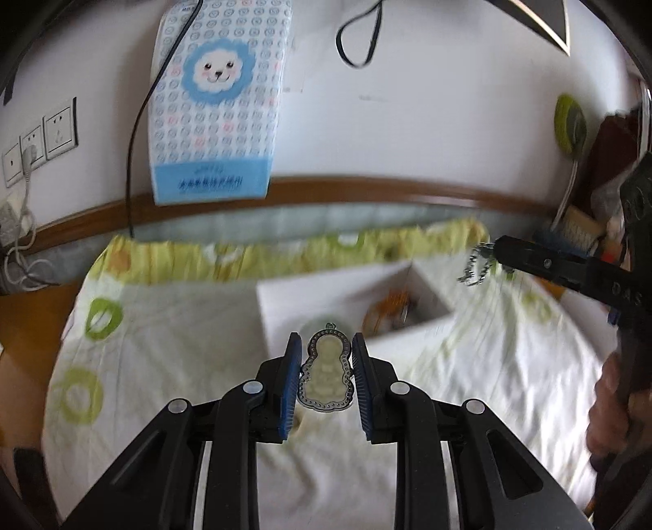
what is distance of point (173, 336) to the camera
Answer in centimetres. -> 22.6 cm
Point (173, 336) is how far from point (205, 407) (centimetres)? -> 19.5 cm
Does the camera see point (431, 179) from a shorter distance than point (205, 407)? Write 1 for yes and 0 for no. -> 0
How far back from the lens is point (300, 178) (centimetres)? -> 33.8 cm
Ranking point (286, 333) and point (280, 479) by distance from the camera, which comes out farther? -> point (286, 333)
